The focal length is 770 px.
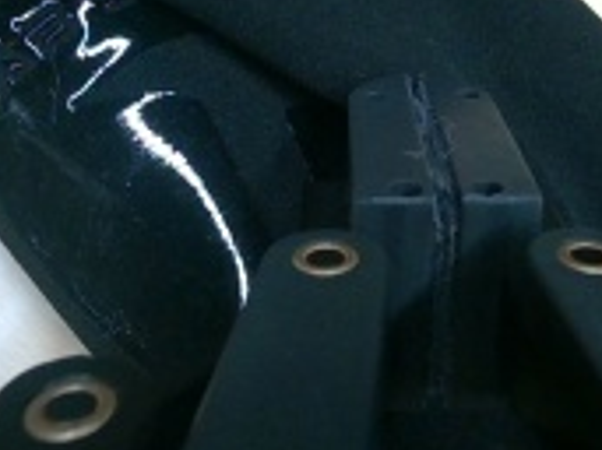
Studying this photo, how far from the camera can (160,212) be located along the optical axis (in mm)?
97

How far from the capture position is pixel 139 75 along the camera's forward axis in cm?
10.1

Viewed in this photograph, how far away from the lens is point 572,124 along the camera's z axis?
11.2 centimetres

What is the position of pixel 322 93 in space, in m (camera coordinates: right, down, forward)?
(0.003, -0.018, 0.105)

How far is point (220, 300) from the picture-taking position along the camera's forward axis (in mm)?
97

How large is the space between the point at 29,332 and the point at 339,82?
0.170ft

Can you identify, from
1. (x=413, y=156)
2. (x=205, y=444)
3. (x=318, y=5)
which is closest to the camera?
(x=205, y=444)

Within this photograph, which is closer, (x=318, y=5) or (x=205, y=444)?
(x=205, y=444)

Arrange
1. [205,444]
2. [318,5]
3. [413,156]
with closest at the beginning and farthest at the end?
1. [205,444]
2. [413,156]
3. [318,5]

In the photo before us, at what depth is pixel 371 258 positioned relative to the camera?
0.08m

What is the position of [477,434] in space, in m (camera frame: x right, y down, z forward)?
(0.021, 0.025, 0.093)

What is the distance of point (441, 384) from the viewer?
0.295 feet

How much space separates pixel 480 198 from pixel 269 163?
3.2 centimetres

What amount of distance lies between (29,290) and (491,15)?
77 mm

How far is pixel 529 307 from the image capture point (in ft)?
0.25

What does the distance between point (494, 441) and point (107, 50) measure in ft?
0.23

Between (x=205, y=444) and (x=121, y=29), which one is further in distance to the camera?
(x=121, y=29)

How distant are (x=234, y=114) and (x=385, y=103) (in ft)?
0.07

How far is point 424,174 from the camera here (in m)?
0.09

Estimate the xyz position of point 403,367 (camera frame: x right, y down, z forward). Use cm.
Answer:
(1.2, 1.6, 8.9)

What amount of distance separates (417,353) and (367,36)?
1.88 inches

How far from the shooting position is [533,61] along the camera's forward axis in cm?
11.4

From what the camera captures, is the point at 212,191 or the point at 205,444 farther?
the point at 212,191
